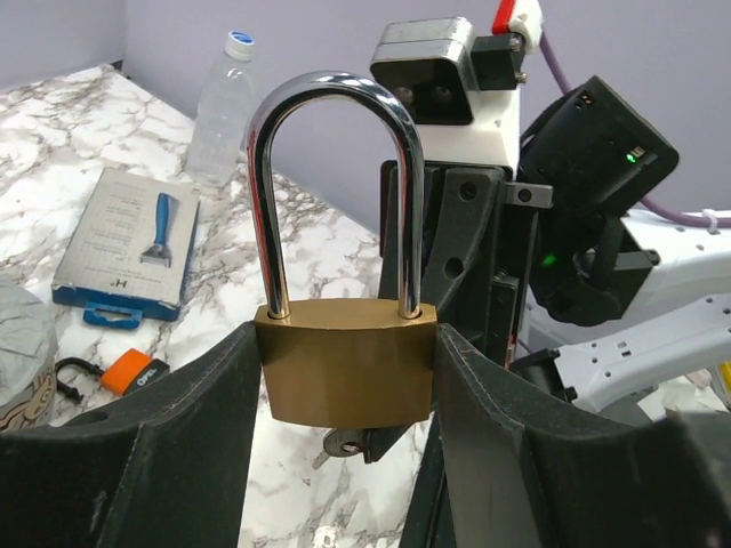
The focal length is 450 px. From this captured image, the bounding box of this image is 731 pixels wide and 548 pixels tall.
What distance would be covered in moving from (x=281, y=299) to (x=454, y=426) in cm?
6.2

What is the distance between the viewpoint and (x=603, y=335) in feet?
2.48

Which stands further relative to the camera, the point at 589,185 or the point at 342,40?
the point at 342,40

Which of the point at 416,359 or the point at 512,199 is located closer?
the point at 416,359

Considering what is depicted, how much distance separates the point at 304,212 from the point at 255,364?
59.0 cm

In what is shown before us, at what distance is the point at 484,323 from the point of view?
0.21 meters

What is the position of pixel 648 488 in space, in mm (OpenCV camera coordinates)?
(25, 19, 40)

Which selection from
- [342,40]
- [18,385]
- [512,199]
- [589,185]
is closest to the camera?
[512,199]

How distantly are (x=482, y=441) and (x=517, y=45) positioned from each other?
0.16 metres

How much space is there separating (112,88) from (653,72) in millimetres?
763

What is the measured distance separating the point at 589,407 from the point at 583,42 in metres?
0.42

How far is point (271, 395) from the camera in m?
0.14

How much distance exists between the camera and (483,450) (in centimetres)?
8.2

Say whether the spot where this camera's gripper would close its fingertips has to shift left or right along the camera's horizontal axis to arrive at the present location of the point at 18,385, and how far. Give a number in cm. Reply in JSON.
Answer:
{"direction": "left", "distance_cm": 21.5}

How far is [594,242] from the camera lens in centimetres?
28.0

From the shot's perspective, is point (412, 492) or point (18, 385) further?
point (412, 492)

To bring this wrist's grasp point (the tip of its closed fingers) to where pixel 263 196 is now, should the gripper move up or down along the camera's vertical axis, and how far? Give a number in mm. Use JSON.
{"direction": "up", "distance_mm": 41}

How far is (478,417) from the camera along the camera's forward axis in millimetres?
85

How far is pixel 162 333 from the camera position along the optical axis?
1.534 ft

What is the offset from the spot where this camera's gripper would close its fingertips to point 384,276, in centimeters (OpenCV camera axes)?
(1.3, -2.0, 4.8)

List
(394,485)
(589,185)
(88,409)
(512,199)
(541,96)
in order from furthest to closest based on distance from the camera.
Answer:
1. (541,96)
2. (394,485)
3. (88,409)
4. (589,185)
5. (512,199)

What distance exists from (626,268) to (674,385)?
668 millimetres

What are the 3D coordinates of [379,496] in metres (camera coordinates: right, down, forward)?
(0.011, 0.222, 0.457)

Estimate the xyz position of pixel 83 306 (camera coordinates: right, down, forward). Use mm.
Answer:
(-284, 27, 442)

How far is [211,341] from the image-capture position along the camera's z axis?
0.49m

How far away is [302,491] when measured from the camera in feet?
1.40

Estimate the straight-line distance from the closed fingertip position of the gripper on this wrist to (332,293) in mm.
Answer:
468
